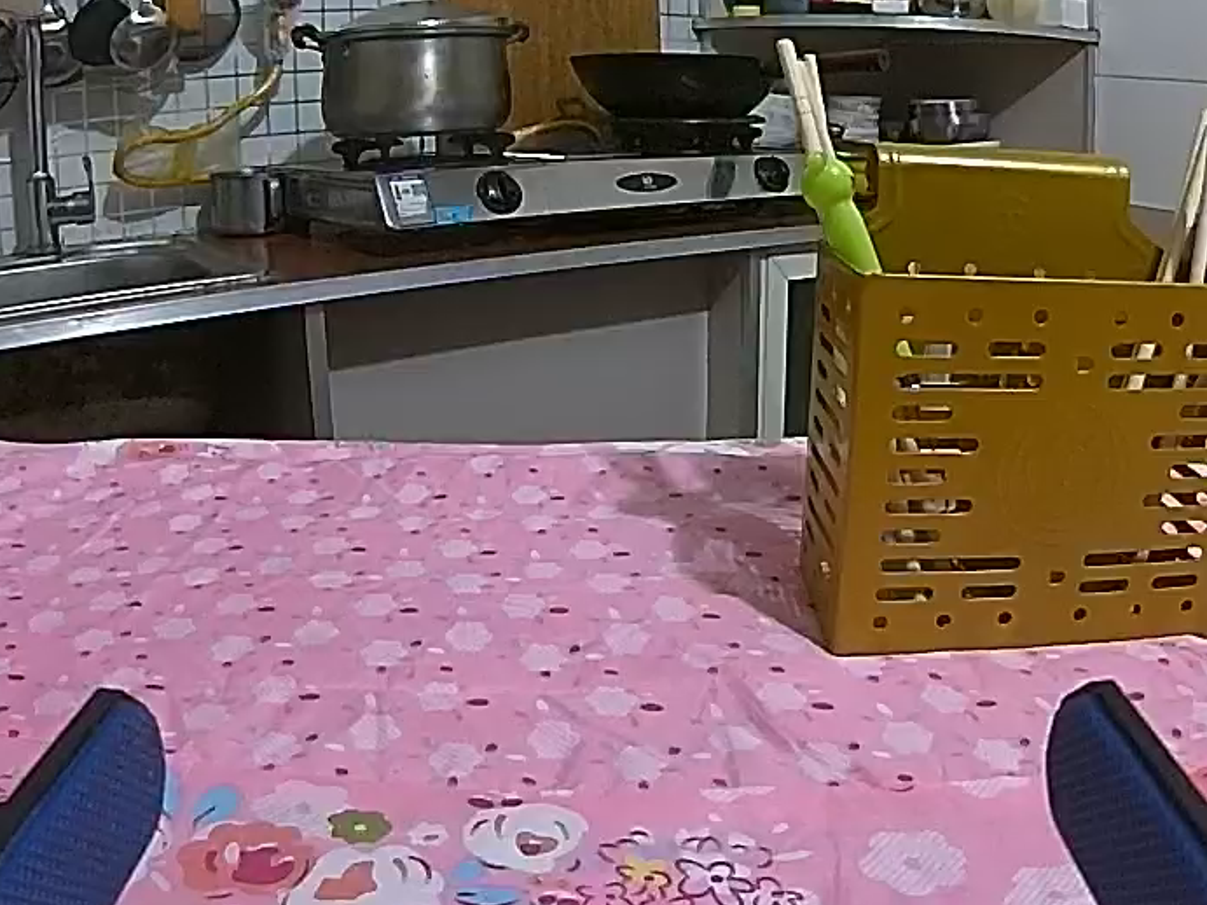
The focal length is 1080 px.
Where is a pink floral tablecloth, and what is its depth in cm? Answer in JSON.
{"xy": [427, 649], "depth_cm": 34.8}
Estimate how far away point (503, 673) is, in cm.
33.5
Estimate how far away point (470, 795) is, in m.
0.273
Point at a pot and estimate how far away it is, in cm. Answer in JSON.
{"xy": [418, 72], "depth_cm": 124.9}
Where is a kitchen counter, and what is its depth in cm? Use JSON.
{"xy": [252, 299], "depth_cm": 99.8}
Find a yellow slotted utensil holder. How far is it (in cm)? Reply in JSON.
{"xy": [1029, 465], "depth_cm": 33.2}
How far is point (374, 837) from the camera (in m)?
0.253
